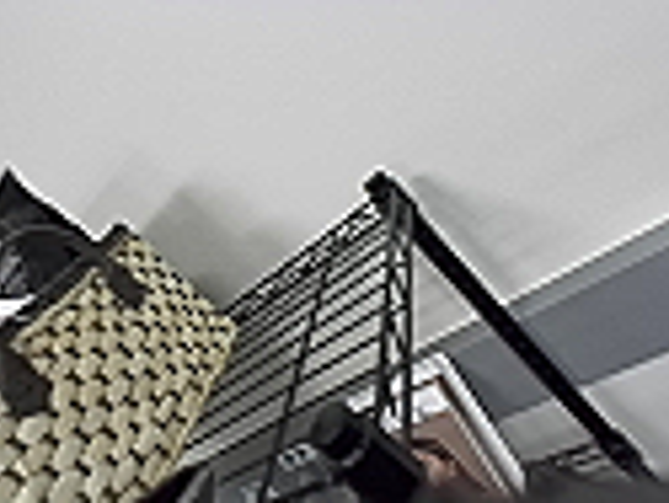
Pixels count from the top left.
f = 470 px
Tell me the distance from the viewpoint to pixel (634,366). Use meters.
Roughly 0.546 m from the viewpoint.
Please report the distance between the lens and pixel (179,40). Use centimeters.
About 50.2 cm.
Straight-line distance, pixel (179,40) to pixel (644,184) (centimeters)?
Somewhere around 50.6 cm.
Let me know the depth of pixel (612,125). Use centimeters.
It's about 47.0 cm away.
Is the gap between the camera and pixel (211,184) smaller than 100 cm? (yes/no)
Yes
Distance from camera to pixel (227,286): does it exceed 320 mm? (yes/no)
Yes
